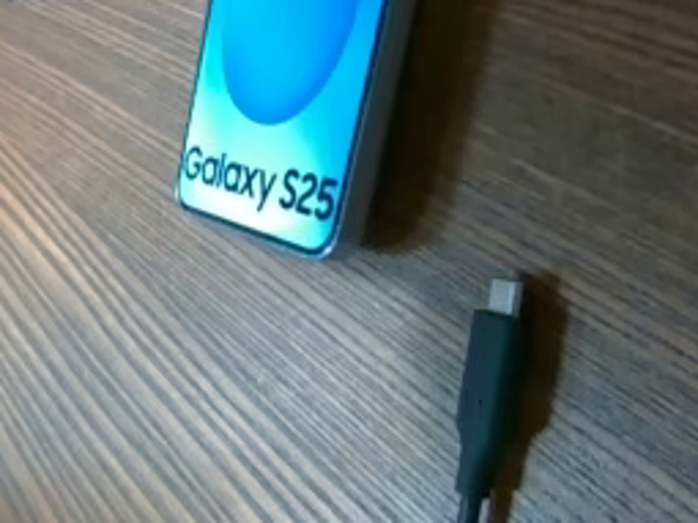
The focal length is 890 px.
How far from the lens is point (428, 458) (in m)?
0.180

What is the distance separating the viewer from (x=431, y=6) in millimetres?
186

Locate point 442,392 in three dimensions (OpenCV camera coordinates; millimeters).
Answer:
(17, 26, 179)

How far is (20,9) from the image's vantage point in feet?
1.035

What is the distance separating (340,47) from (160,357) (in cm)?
10.8

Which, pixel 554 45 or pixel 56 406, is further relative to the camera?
pixel 56 406

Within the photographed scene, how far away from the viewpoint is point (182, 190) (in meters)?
0.207

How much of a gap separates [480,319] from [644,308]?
0.027m

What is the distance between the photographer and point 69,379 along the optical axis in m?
0.281

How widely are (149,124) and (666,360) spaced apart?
160 millimetres

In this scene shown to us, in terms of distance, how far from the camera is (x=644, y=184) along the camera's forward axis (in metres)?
0.155

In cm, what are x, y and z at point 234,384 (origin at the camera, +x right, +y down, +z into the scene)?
(-3.0, 3.1, 22.3)

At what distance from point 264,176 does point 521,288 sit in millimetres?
58

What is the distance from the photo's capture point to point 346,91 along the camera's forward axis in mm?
178

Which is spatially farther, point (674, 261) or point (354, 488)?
point (354, 488)

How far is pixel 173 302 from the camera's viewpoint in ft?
0.794

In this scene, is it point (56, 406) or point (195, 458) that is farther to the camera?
point (56, 406)

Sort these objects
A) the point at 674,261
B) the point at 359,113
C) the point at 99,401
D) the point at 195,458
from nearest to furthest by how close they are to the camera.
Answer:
the point at 674,261
the point at 359,113
the point at 195,458
the point at 99,401

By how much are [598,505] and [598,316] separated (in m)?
0.032

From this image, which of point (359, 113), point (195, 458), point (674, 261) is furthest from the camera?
point (195, 458)

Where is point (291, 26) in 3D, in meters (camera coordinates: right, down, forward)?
(-0.013, -0.048, 0.187)

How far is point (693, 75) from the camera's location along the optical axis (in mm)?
150

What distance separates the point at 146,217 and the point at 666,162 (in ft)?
0.486
